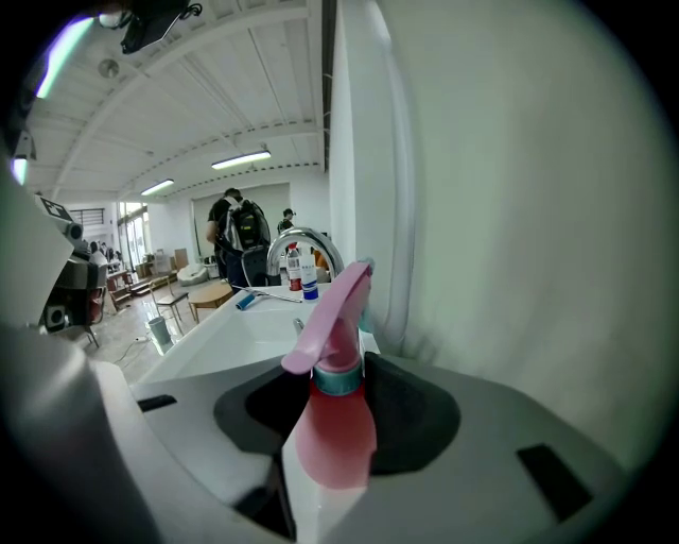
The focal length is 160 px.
range to the surface at (432,304):
39.0 centimetres
true distance the surface at (306,200) to the surface at (462,295):
399.4 centimetres
camera depth of the surface at (421,255):
43.4 centimetres
